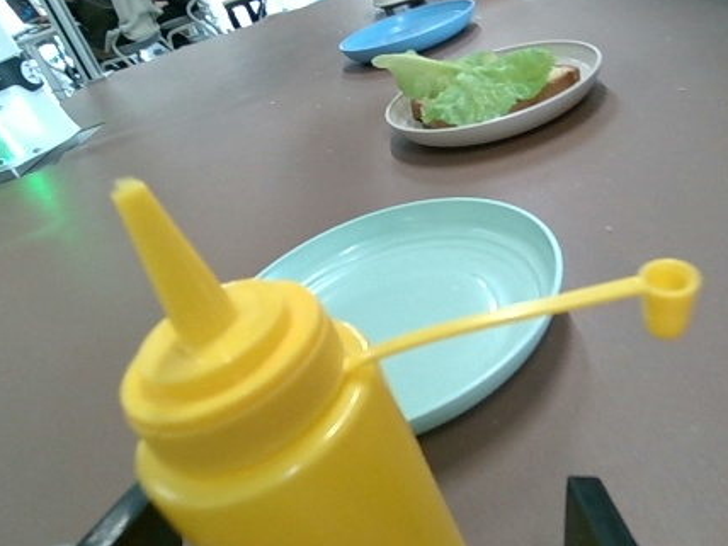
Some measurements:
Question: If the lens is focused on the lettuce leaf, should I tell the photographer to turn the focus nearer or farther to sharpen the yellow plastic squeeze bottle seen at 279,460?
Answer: nearer

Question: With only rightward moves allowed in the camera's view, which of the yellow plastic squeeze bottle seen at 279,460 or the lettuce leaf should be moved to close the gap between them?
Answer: the yellow plastic squeeze bottle

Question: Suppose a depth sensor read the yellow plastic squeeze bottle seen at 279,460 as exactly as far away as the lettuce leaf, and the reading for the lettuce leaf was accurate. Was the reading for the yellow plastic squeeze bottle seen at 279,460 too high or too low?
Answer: too high

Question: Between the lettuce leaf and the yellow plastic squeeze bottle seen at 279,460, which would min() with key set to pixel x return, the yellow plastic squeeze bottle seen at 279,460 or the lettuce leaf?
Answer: the yellow plastic squeeze bottle

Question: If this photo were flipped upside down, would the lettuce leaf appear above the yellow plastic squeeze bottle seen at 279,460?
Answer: no

